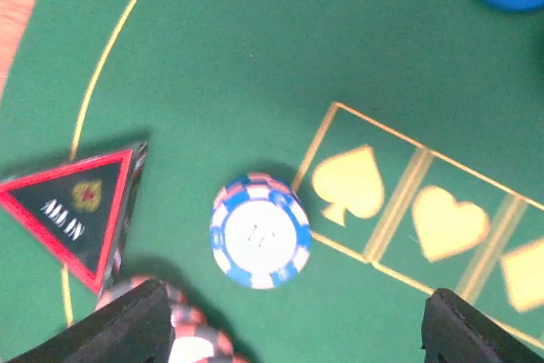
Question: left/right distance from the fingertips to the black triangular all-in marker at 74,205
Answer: Looks like 9.2 cm to the left.

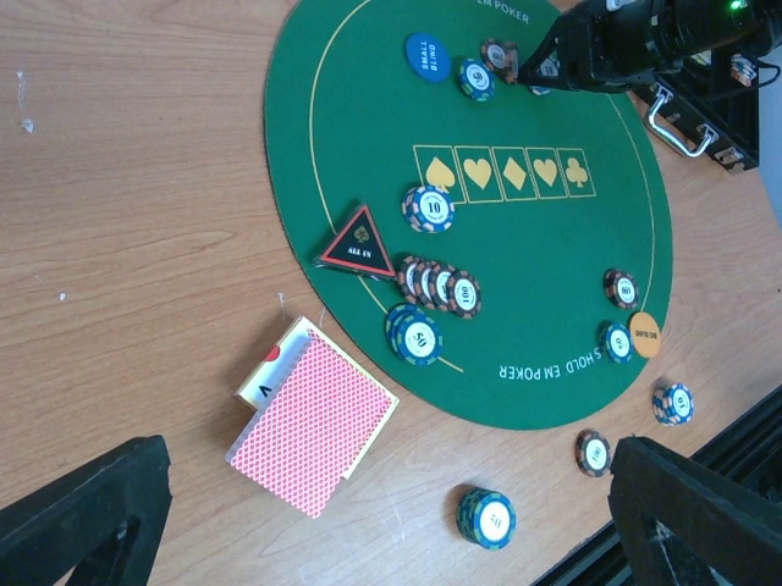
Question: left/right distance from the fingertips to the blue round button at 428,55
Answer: Looks like 3.5 cm to the right.

